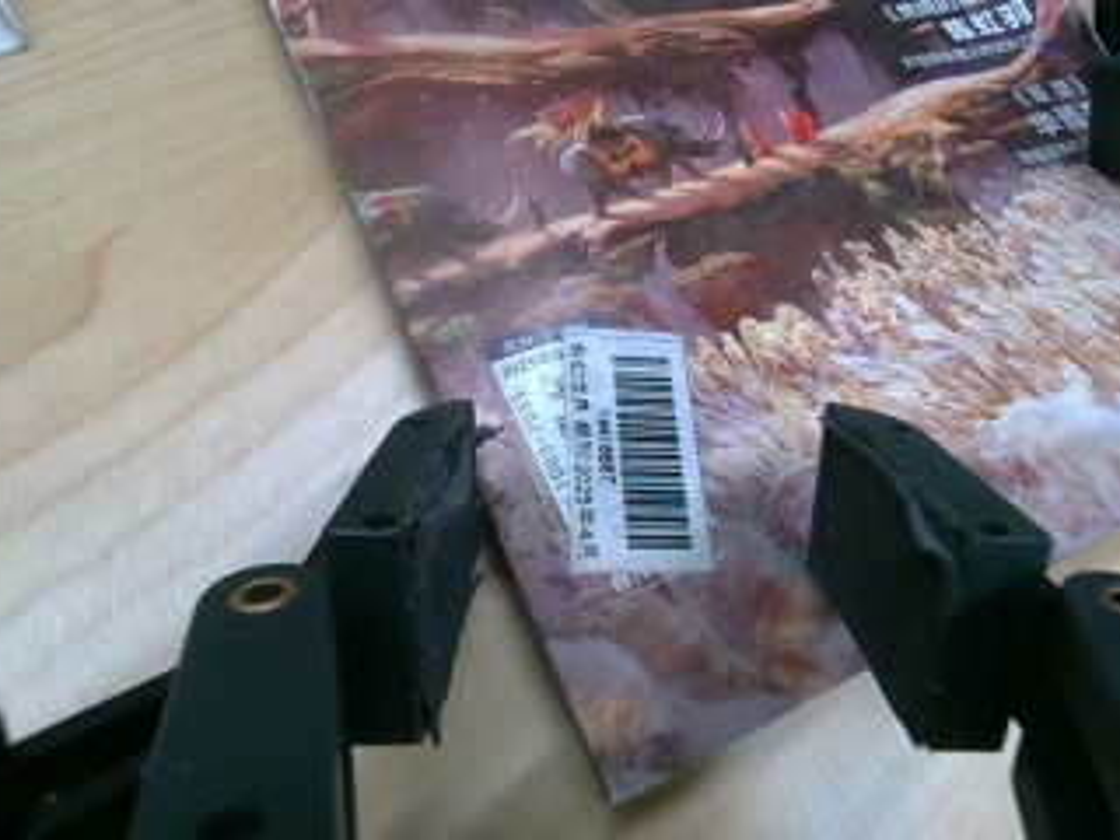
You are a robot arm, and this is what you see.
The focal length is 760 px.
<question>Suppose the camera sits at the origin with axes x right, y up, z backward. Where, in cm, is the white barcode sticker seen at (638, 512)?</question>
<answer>(0.8, -1.1, -9.5)</answer>
